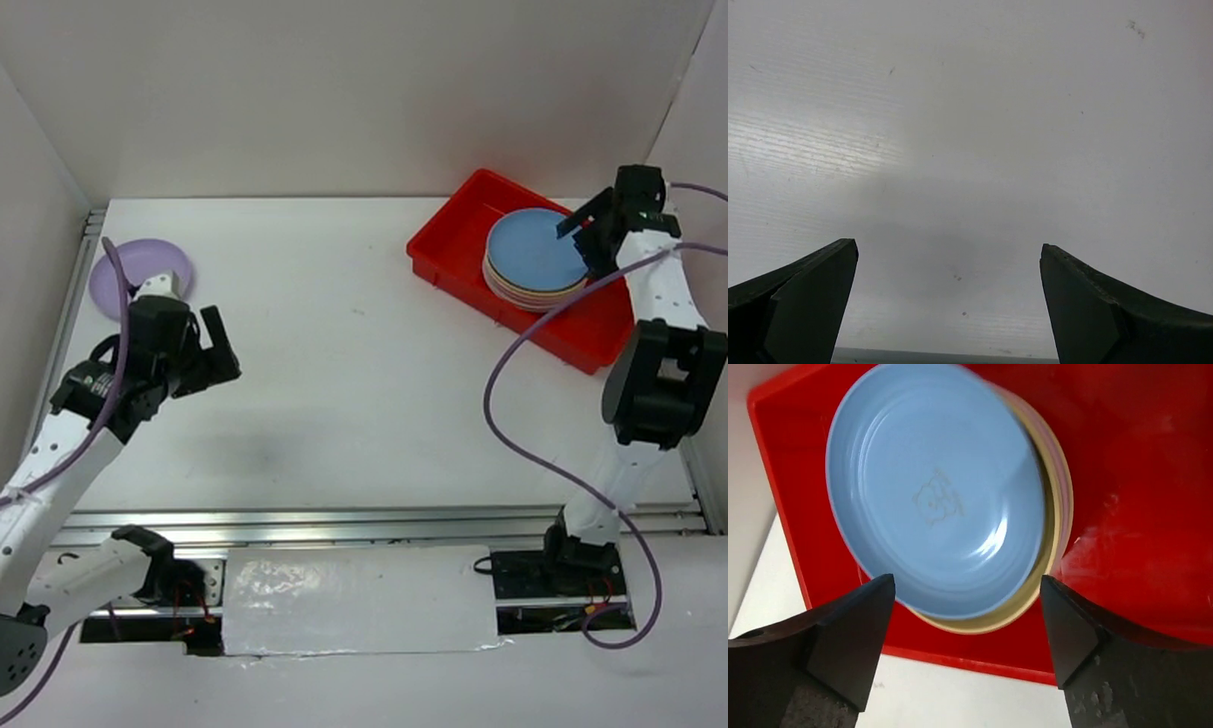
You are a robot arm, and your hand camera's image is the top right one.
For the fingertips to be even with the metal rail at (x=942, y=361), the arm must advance one inch.
